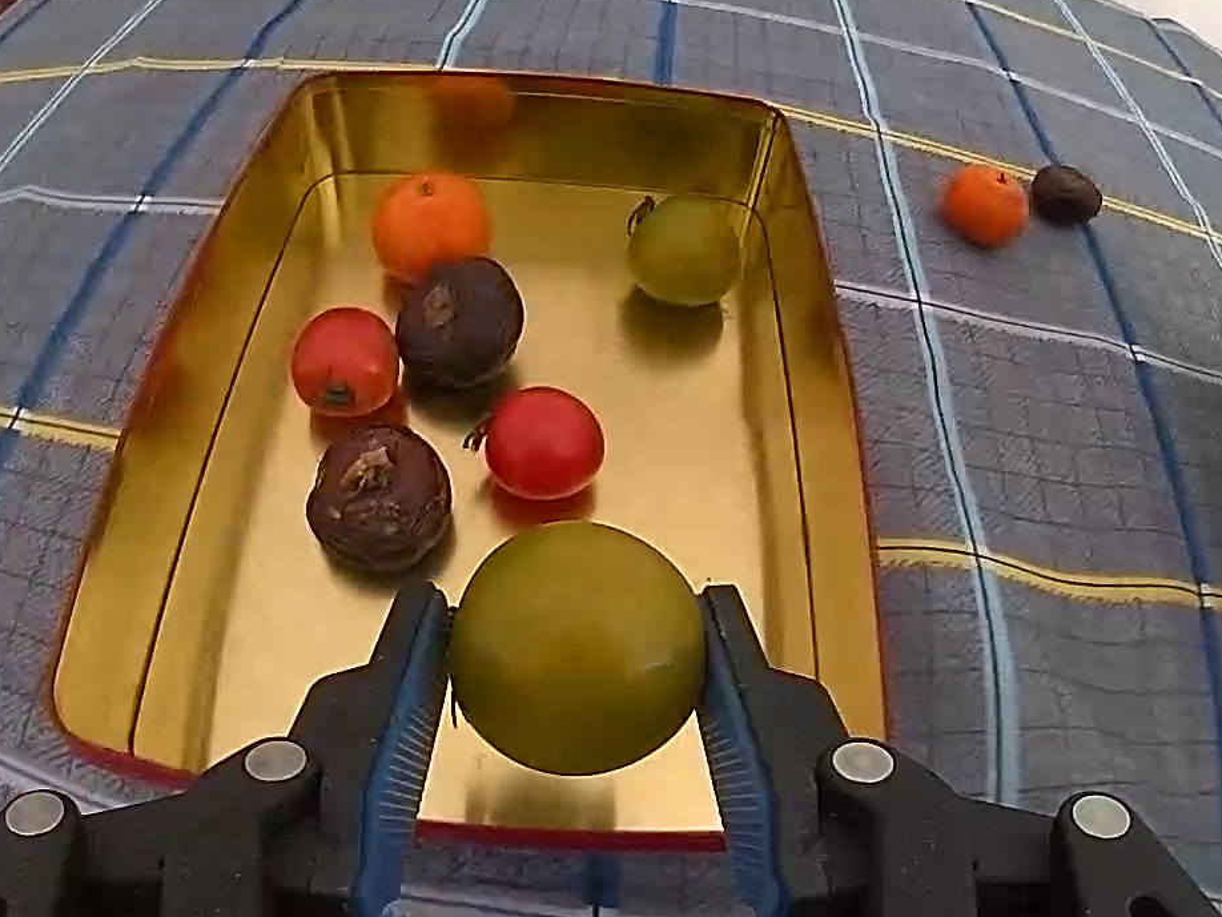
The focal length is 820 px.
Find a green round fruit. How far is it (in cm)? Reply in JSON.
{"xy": [577, 648], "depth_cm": 10.0}
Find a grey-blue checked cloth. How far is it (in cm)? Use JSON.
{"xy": [1093, 503], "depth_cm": 23.5}
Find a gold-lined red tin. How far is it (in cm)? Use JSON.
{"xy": [833, 423], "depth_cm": 20.4}
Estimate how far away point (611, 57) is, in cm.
37.2
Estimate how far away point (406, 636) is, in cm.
10.1
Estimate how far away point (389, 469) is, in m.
0.20
